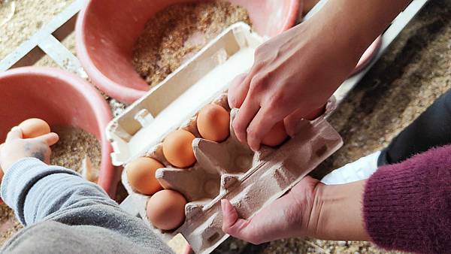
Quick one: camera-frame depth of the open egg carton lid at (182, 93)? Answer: About 82.4 centimetres from the camera.
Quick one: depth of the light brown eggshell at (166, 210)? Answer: About 67.1 centimetres from the camera.
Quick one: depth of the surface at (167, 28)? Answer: About 97.4 centimetres from the camera.
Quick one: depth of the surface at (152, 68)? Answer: About 93.5 centimetres from the camera.
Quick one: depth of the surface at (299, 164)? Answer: About 68.3 centimetres from the camera.
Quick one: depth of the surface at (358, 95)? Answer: About 89.0 centimetres from the camera.
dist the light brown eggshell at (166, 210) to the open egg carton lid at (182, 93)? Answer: They're about 20.2 centimetres apart.
